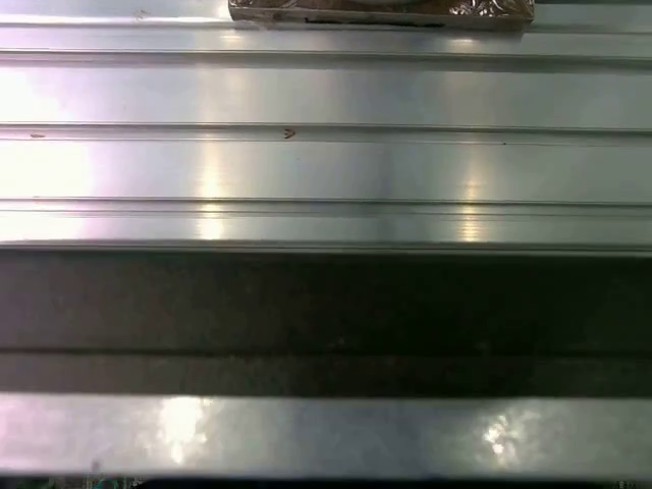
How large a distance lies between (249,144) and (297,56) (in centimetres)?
5.5

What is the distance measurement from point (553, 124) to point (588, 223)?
0.06 m

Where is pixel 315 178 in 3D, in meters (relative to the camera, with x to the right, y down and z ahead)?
(-0.004, -0.038, 0.217)

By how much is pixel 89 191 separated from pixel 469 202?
202 millimetres

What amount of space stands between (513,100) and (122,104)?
0.21 m

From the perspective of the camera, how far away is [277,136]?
21.9 cm

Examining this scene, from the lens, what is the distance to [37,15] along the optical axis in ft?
0.71

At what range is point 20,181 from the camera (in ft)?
0.69

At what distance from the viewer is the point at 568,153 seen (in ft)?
0.71

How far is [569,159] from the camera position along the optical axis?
0.22 metres

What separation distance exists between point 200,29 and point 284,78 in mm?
53

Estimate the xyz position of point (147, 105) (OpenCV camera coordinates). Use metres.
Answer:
(-0.095, -0.077, 0.217)

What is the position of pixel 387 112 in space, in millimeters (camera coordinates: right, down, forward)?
(35, -74, 219)

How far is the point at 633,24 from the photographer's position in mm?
220

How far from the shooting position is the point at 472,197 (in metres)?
0.22

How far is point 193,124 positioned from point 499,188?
0.17 m

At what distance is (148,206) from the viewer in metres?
0.21

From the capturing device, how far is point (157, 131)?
0.711 ft
